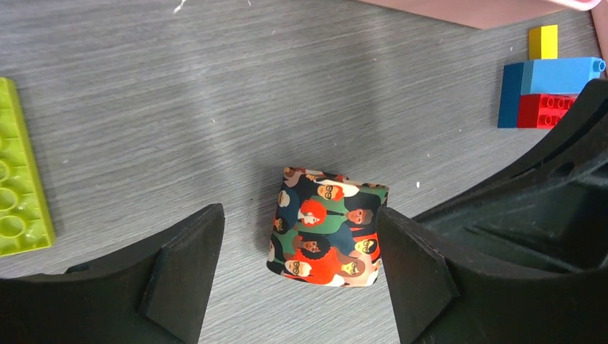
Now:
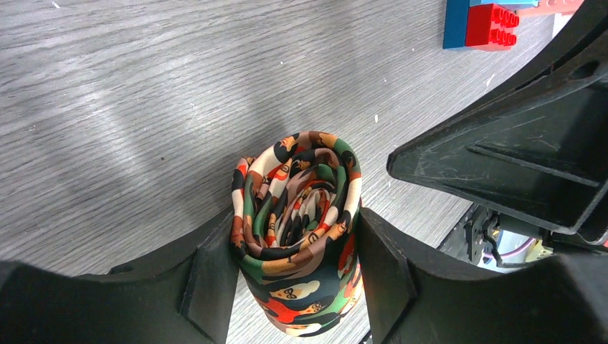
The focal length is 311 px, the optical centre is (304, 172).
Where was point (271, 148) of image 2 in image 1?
hidden
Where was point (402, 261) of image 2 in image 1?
on the gripper
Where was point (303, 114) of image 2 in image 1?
[350, 178]
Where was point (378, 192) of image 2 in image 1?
hidden
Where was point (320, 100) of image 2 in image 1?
[365, 169]
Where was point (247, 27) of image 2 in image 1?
[312, 123]
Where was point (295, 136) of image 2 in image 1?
hidden
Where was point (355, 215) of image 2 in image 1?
moved
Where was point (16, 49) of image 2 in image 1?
[195, 141]
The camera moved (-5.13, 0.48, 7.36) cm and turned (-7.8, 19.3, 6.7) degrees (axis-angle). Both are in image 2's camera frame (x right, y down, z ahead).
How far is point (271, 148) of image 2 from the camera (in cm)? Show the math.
In image 1: hidden, so can't triangulate
Depth: about 15.2 cm
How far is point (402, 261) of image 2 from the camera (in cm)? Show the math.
In image 1: it moves with the camera, so can't triangulate
Depth: about 8.0 cm
